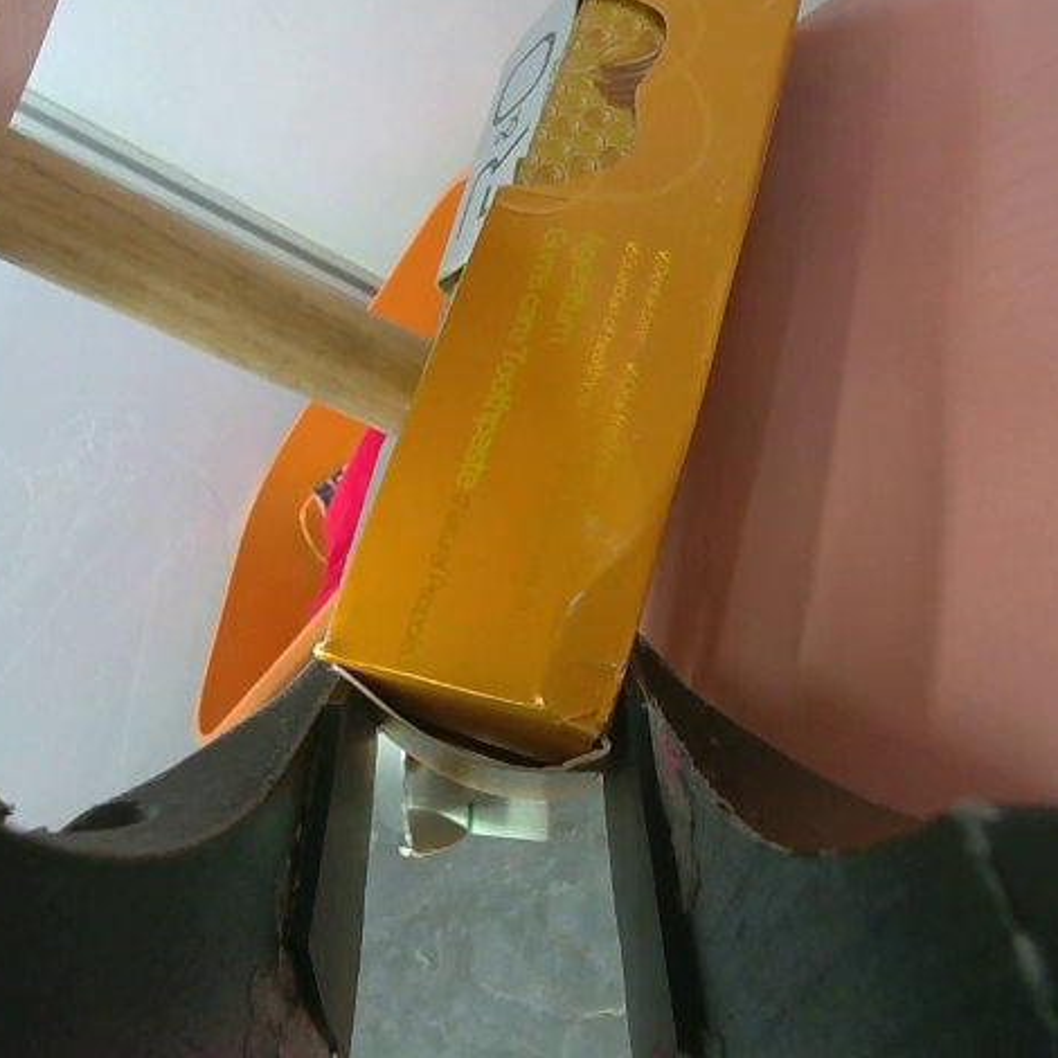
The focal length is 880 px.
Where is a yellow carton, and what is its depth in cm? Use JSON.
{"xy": [491, 597], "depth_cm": 11.2}
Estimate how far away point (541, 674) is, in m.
0.108
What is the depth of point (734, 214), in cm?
13.6
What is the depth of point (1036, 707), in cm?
9.8
